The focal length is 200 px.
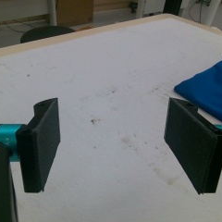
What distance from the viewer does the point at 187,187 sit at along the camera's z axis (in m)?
0.216

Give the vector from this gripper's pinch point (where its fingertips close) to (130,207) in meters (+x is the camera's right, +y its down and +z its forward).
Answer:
(0.018, 0.090, 0.080)

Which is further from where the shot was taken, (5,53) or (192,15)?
(192,15)

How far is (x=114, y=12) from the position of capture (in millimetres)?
2768

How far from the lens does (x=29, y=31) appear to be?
1.069 m

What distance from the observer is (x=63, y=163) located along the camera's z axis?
0.717 feet

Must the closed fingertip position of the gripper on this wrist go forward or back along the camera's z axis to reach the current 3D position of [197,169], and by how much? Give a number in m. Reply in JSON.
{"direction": "back", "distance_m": 0.027}

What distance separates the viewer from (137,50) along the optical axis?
0.455 metres

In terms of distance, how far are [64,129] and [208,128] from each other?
0.661 feet

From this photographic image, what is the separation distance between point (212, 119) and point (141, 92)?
0.359ft

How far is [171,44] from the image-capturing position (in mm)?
496

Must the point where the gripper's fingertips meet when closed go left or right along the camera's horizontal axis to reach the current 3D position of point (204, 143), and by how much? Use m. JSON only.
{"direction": "right", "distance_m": 0.035}

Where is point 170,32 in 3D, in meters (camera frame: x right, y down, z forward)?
(0.161, -0.213, 0.558)

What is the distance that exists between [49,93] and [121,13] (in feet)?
9.204

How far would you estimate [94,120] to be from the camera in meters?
0.274

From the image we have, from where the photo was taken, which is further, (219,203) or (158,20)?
(158,20)

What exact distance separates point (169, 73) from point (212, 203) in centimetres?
24.6

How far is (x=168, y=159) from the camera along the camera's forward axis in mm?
239

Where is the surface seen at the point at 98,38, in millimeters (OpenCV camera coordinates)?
(-31, -177, 487)

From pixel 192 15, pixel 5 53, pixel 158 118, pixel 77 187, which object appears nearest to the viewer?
pixel 77 187

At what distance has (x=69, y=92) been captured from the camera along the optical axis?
12.36 inches

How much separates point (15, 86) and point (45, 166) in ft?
0.888

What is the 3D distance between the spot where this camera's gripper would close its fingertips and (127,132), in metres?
0.156

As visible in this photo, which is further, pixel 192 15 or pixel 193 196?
pixel 192 15

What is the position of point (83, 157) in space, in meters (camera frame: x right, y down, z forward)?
(-0.032, 0.053, 0.227)

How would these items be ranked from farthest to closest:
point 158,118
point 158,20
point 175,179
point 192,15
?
point 192,15 > point 158,20 > point 158,118 > point 175,179
